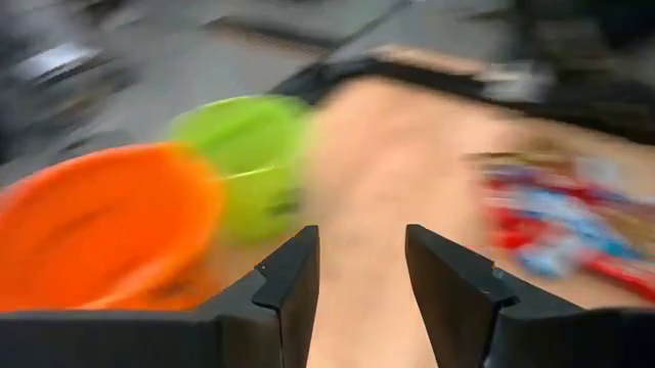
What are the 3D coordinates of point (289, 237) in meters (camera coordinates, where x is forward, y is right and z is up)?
(0.396, -0.048, -0.060)

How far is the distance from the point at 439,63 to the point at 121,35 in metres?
3.647

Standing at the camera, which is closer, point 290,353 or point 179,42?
point 290,353

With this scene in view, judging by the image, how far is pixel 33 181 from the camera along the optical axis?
0.264m

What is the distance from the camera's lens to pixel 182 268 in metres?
0.230

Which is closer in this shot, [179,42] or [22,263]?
[22,263]

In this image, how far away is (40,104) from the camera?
7.505 ft

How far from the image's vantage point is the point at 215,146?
410 millimetres

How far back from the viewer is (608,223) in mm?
397

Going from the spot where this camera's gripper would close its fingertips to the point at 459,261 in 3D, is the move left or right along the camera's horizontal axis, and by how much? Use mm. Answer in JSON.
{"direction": "right", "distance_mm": 20}

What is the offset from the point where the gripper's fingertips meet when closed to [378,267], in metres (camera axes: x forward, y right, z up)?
(0.255, 0.043, -0.069)

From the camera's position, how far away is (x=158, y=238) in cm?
32.1

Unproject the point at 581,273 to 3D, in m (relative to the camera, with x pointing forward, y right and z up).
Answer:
(0.357, 0.275, -0.094)

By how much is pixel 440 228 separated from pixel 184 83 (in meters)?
2.590

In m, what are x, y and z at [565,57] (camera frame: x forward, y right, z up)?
(0.508, 0.365, 0.200)

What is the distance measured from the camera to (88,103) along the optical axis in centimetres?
230.1

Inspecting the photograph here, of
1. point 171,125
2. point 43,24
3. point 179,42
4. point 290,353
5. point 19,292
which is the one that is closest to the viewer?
point 290,353

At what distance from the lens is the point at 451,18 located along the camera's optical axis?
3518 millimetres

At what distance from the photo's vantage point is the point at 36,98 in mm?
2314

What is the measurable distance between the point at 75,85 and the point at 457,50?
310.2 centimetres

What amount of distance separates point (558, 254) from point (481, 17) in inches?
154.54

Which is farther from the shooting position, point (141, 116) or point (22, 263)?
point (141, 116)

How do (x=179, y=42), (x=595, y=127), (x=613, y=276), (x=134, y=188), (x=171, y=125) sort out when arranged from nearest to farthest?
(x=134, y=188) < (x=613, y=276) < (x=595, y=127) < (x=171, y=125) < (x=179, y=42)

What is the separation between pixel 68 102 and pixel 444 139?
274.1 cm

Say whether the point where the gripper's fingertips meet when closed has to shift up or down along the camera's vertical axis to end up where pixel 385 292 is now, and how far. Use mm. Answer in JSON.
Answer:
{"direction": "down", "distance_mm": 90}

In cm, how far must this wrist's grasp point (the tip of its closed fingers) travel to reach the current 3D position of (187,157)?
22.7

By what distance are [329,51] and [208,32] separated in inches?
52.18
